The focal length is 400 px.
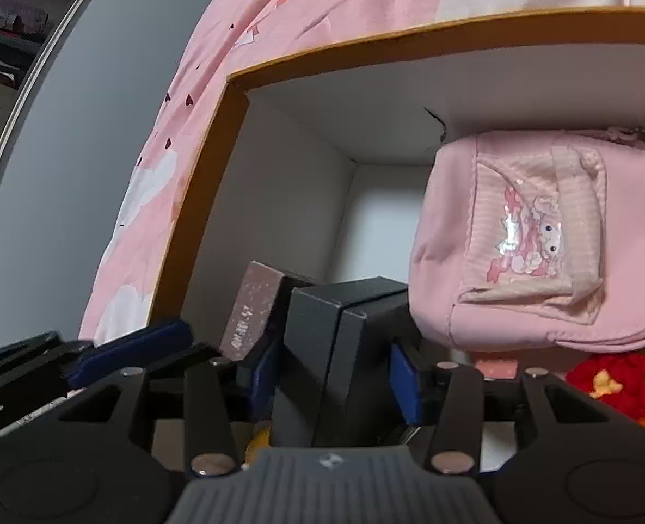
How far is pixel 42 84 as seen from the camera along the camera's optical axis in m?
1.069

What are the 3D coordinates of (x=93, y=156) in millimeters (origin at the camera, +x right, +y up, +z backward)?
(-792, 356, -1213)

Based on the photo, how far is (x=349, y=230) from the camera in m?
0.261

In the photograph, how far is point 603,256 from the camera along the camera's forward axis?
0.119 m

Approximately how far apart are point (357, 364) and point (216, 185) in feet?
0.387

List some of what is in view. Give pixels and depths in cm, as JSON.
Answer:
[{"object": "pink fabric pouch", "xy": [564, 259], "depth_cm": 12.5}, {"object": "matte black rectangular box", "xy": [336, 351], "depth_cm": 12.9}]

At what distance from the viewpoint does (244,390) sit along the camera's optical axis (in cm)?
9.7

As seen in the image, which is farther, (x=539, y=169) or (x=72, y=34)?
(x=72, y=34)

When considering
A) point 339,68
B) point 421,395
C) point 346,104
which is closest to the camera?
point 421,395

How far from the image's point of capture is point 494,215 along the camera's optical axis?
5.99 inches

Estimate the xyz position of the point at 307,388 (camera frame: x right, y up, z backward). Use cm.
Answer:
(-0.5, -4.3, -13.4)

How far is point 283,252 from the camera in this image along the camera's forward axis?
23.7 centimetres

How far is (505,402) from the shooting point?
82mm

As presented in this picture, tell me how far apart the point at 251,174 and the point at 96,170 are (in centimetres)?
128.1

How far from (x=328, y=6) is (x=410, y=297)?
268 mm

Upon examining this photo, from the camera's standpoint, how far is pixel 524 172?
14.4cm

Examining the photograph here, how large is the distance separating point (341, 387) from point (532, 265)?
81mm

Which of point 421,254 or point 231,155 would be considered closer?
point 421,254
